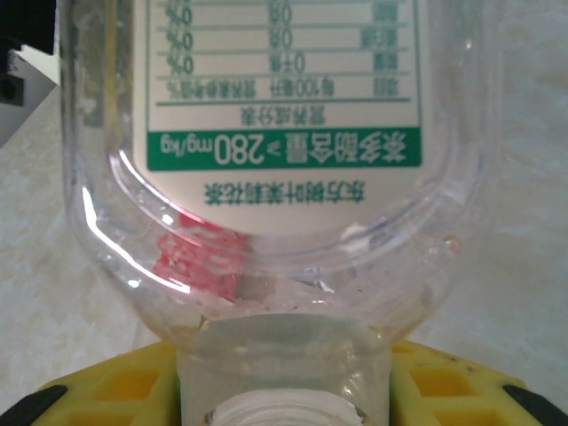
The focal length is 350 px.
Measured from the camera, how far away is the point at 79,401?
0.192 feet

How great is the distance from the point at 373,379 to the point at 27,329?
0.377 m

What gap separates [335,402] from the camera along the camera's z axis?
0.197ft

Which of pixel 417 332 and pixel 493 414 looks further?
pixel 417 332

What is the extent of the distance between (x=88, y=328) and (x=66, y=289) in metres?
0.059

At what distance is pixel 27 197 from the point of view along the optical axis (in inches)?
17.28

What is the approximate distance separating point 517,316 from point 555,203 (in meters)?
0.077

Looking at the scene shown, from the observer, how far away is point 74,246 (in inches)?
14.19

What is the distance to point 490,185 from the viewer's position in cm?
23.7

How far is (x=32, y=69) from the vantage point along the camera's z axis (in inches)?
22.70

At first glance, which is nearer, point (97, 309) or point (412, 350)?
point (412, 350)

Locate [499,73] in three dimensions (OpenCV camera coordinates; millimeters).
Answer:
(170, -114, 273)

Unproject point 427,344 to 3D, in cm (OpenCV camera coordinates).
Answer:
(8.5, 7.6, 20.6)

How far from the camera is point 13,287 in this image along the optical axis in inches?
14.36

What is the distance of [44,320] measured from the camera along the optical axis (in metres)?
0.327

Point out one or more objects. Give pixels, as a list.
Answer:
- green-and-white-labelled bottle (284, 133)

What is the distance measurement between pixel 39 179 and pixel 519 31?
1.795ft

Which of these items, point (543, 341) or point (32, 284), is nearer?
point (543, 341)
